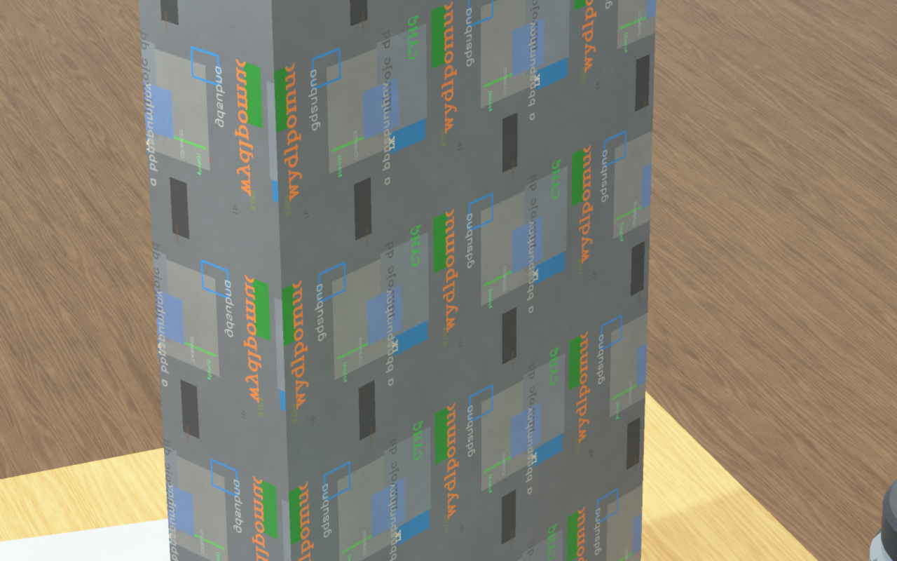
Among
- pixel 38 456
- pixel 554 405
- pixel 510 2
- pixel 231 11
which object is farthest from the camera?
pixel 38 456

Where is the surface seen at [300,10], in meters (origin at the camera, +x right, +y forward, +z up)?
(-0.043, 0.823, 0.080)

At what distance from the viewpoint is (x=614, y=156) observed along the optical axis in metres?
0.97

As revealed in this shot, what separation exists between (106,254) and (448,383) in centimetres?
268.7

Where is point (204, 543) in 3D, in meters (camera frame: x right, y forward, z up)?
(-0.081, 0.921, -0.087)

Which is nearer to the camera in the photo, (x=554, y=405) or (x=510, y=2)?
(x=510, y=2)

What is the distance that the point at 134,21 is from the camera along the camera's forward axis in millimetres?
4365

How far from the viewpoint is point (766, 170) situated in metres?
3.82

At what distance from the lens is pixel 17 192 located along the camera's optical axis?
12.342 ft

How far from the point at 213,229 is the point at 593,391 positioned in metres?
0.19

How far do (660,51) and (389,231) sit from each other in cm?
338.0

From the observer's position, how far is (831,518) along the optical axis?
9.725ft

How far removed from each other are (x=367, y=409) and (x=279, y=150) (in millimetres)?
108

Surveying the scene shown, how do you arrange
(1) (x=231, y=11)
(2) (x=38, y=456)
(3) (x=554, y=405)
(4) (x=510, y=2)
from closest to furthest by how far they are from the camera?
(1) (x=231, y=11) < (4) (x=510, y=2) < (3) (x=554, y=405) < (2) (x=38, y=456)

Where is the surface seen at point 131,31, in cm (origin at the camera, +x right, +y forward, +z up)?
(-49.1, 432.5, 38.6)

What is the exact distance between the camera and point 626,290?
1.00 meters

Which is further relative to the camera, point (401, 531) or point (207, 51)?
point (401, 531)

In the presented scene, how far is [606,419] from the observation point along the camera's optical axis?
1009mm

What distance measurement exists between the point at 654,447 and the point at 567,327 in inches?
8.88

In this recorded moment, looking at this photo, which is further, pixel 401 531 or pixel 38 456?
pixel 38 456

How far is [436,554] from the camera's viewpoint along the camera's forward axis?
953 mm

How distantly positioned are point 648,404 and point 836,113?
2829mm

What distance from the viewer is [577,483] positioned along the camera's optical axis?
39.63 inches
